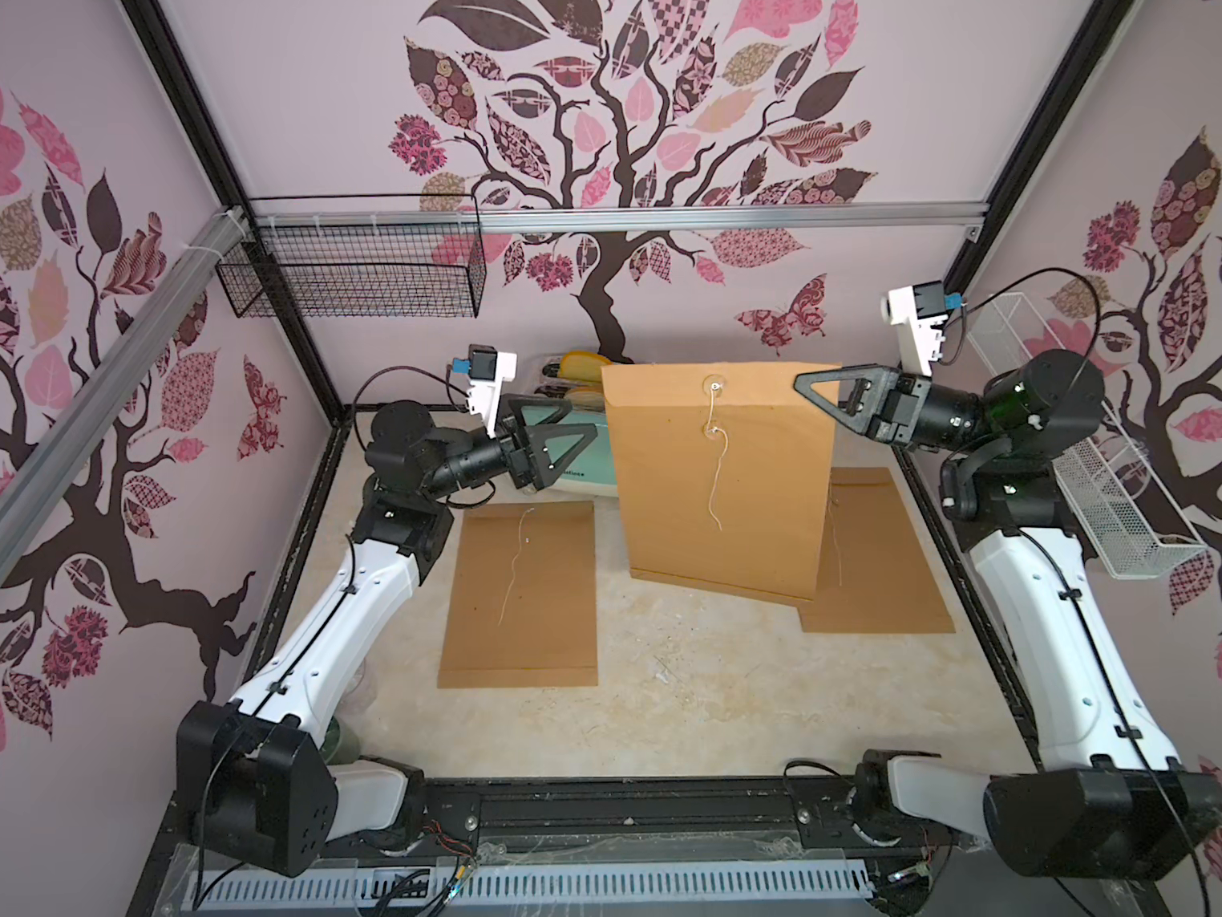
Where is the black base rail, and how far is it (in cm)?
(654, 821), 76.4 cm
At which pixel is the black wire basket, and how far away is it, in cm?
(423, 253), 95.1 cm
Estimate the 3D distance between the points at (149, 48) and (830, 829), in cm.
131.3
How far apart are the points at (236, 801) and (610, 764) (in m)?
0.504
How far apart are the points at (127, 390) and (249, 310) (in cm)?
25.7
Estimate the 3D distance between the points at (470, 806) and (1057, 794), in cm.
63.3
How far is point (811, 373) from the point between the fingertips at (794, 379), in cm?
1.6
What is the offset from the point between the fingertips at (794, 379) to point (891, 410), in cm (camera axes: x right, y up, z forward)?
8.4, -3.1, -1.9
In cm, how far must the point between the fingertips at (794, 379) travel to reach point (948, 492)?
16.9
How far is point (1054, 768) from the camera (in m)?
0.417
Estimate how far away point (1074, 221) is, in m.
0.780
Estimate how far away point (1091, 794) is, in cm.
37.4
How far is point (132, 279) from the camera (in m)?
0.720
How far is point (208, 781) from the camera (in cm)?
38.3
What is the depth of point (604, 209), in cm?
94.0
